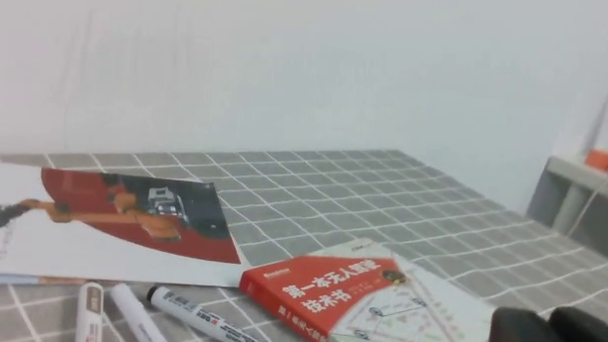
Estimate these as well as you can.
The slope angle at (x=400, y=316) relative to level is 1°.
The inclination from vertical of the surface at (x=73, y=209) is 90°.
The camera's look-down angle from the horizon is 18°.
